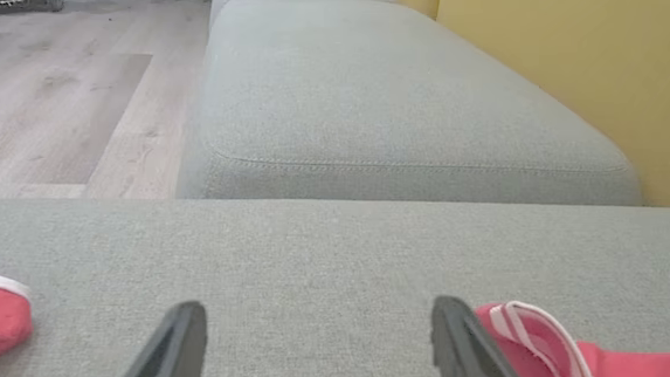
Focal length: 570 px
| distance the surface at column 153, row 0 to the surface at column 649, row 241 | 143.2 inches |
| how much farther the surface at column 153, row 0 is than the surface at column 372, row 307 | 129.1 inches |
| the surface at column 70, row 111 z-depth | 67.2 inches |
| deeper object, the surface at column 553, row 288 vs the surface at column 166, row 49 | The surface at column 166, row 49 |
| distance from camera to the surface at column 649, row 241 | 16.9 inches |
